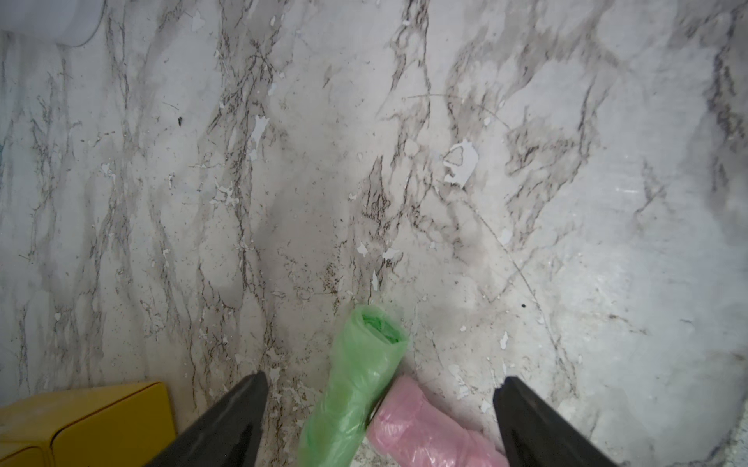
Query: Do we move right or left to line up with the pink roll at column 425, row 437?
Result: right
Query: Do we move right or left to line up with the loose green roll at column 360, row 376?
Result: left
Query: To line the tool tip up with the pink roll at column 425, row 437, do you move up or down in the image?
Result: down
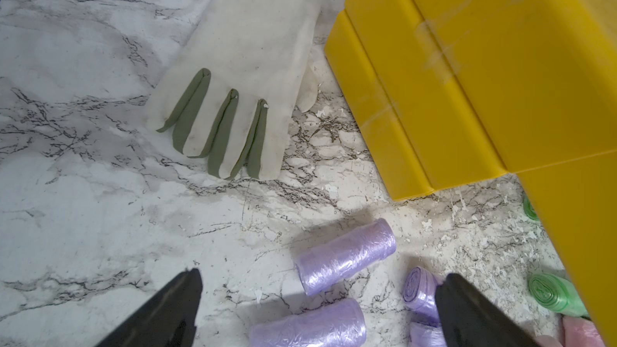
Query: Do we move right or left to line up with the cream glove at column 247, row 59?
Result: left
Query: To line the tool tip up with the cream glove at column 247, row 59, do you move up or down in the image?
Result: up
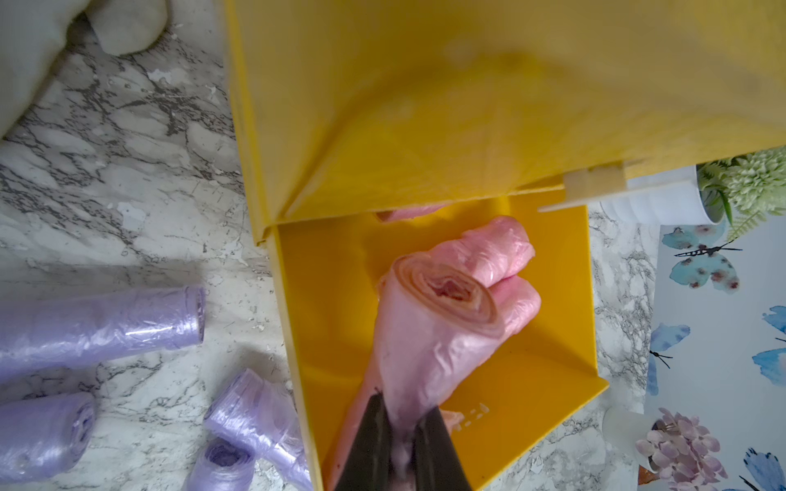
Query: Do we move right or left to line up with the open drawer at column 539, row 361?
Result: right
